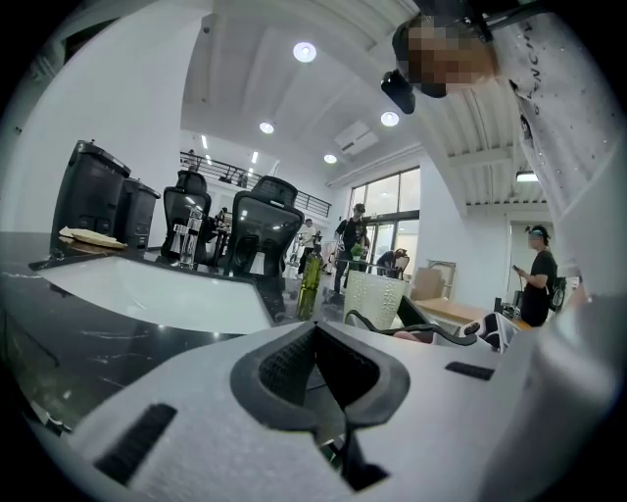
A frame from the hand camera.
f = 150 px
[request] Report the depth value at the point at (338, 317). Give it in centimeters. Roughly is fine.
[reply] The distance between the lens and the point at (338, 317) is 33 centimeters.
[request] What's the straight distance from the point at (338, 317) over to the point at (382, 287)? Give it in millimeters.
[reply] The Euclidean distance from the point at (338, 317) to the point at (382, 287) measures 184 millimeters.
